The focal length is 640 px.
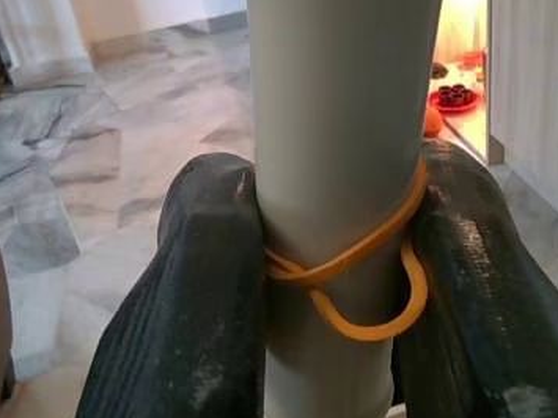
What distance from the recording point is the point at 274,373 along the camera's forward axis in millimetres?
95

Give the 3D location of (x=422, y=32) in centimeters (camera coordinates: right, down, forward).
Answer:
(1.5, -1.8, 6.5)

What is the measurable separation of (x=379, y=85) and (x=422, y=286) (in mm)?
22

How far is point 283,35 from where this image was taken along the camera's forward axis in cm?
6.4

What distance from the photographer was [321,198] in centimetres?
7.3

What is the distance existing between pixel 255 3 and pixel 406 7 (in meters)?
0.016

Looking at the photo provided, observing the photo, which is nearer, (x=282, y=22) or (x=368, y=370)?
(x=282, y=22)

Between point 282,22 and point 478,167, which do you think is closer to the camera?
point 282,22

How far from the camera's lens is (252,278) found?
0.213ft

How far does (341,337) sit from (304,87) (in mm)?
34

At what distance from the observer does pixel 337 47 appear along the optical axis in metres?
0.063

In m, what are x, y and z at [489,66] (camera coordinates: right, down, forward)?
(0.497, -0.335, 1.476)

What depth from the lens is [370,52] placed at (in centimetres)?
6.3

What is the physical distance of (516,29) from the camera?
4.324 feet

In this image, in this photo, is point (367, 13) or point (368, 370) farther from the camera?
point (368, 370)

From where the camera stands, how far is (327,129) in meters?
0.069

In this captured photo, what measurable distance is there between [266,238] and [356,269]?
11 mm
